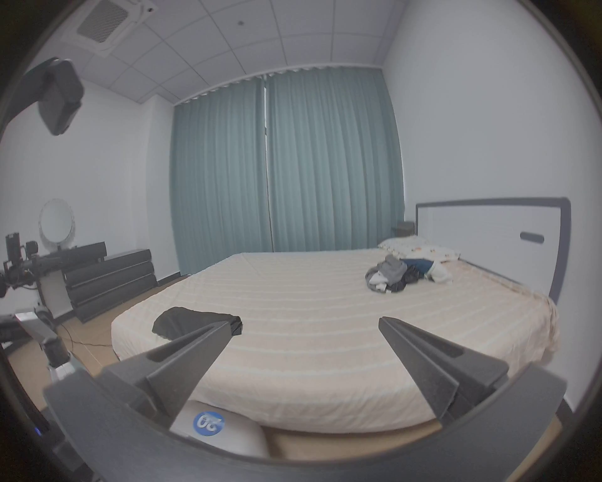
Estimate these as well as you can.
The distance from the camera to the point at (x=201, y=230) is 2.11 m.
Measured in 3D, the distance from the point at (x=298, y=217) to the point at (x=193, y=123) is 2.19 m.
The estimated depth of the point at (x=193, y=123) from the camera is 1.85 m.
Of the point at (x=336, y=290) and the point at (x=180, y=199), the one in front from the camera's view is the point at (x=336, y=290).
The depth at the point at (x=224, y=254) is 2.14 m.
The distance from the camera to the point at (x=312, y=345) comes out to 0.44 m.
